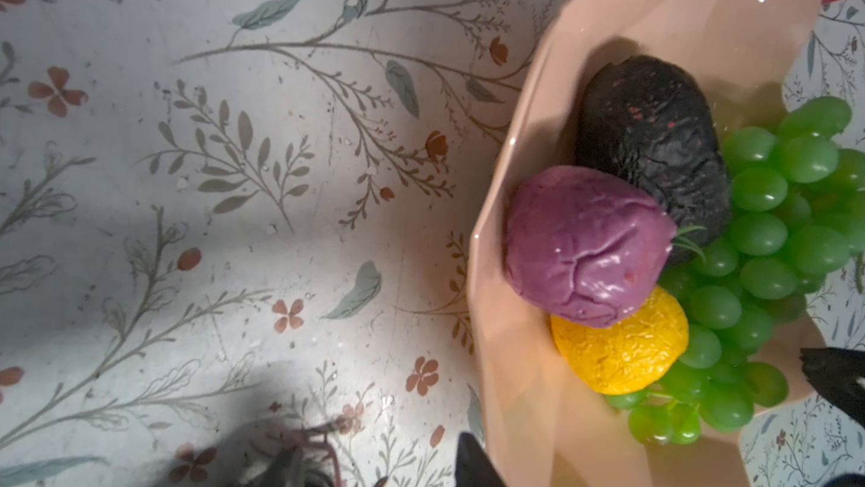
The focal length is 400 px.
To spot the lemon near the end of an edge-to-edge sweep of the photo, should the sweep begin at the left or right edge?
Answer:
Left
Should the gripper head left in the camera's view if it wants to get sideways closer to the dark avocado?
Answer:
No
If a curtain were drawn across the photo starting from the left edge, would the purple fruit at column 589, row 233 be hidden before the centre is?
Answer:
No
